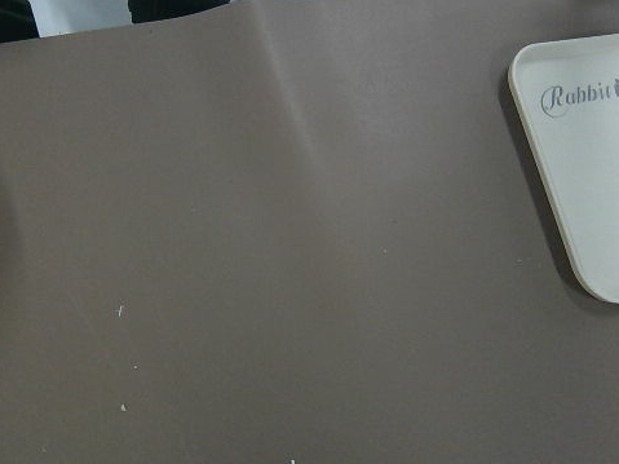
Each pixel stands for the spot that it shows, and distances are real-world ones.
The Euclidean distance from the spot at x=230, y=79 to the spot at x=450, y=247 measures 8.1 inches.
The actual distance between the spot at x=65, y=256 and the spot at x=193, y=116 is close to 5.2 inches.
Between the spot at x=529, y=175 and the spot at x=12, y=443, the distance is 16.4 inches.
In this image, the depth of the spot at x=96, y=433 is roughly 14.2 inches.
